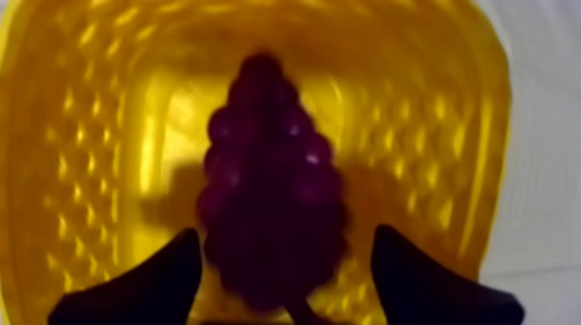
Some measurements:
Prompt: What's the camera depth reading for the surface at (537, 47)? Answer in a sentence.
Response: The surface at (537, 47) lies at roughly 21.8 centimeters from the camera.

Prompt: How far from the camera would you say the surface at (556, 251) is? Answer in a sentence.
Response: As far as I can tell, the surface at (556, 251) is 24.8 centimeters from the camera.

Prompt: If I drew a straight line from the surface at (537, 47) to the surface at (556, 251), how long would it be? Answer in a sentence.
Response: The estimated distance from the surface at (556, 251) to the surface at (537, 47) is 19.3 centimeters.

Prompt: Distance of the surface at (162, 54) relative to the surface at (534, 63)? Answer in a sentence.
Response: In the real scene, the surface at (534, 63) and the surface at (162, 54) are separated by 27.6 centimeters, point to point.

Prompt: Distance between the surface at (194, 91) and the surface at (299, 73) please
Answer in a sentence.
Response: Measured in 3D, the distance from the surface at (194, 91) to the surface at (299, 73) is 5.9 centimeters.

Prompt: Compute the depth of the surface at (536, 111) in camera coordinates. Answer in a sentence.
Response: From the lens, the surface at (536, 111) is about 22.4 centimeters away.

